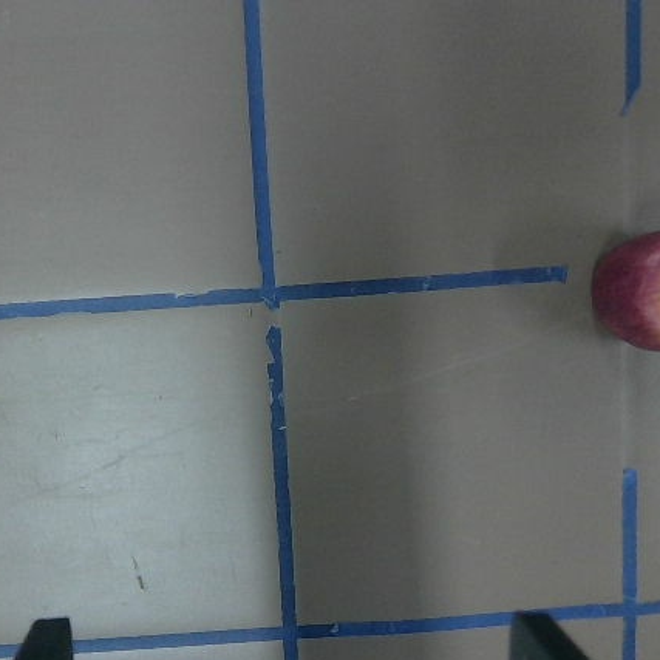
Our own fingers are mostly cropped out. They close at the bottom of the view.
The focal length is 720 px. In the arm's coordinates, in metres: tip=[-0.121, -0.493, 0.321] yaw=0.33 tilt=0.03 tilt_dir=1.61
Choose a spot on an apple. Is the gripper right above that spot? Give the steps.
Apple: at (657, 282)
Where the gripper would land: (249, 420)
Offset right in the image ≈ 0.238 m
Offset up in the image ≈ 0.084 m
Image right, in the arm's axes = (cos(yaw), sin(yaw)) = (cos(0.33), sin(0.33)) = (0.946, 0.324)
Image up, in the arm's axes = (-sin(yaw), cos(yaw)) = (-0.324, 0.946)
Move = offset right · image right + offset up · image up = 0.238 · (0.946, 0.324) + 0.084 · (-0.324, 0.946) = (0.198, 0.157) m
New position = tip + move = (-0.121, -0.493) + (0.198, 0.157) = (0.077, -0.336) m
Length of the move = √(0.198² + 0.157²) = 0.253 m
Lined up (within 0.02 m)? 0.253 ≥ 0.02, so no
